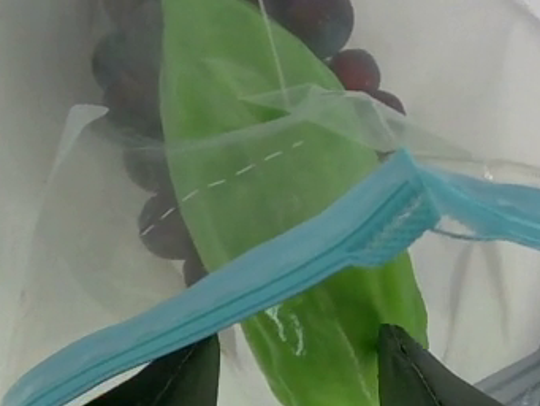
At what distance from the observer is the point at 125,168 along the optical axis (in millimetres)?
218

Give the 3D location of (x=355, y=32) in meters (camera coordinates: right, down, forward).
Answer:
(0.039, -0.076, 0.285)

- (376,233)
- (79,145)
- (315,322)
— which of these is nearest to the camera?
(376,233)

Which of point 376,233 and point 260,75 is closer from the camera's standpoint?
point 376,233

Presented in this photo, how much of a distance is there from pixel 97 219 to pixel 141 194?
0.018 metres

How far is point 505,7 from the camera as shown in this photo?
36.2 cm

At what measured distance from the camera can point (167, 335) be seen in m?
0.102

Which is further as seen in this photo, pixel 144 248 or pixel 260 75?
pixel 144 248

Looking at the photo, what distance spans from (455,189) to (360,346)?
0.164 feet

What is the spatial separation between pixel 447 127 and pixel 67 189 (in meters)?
0.225

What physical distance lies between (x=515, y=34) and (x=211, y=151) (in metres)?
0.291

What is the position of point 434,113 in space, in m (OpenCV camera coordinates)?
(0.091, -0.049, 0.343)

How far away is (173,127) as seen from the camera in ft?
0.537

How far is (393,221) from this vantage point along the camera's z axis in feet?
0.321

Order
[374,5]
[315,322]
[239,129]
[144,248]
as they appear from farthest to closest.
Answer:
[374,5] → [144,248] → [239,129] → [315,322]

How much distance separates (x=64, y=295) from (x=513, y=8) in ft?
0.985

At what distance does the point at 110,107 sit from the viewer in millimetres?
211

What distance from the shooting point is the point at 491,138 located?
0.387 m

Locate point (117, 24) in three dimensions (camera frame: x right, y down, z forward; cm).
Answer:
(-4.8, -5.6, 20.4)

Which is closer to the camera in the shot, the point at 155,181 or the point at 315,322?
the point at 315,322

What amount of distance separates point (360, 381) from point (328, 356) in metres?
0.010

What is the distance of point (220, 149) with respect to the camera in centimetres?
15.5

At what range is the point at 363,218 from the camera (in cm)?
9.8
